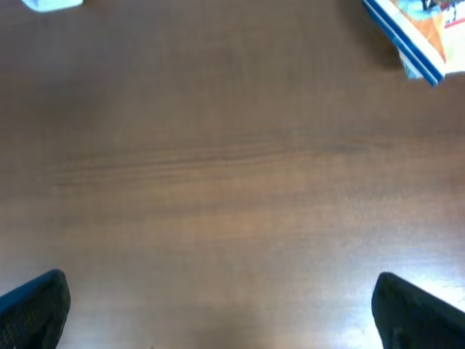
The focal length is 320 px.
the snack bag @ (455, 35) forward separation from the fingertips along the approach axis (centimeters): 33.8
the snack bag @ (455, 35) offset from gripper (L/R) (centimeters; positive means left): -28.1
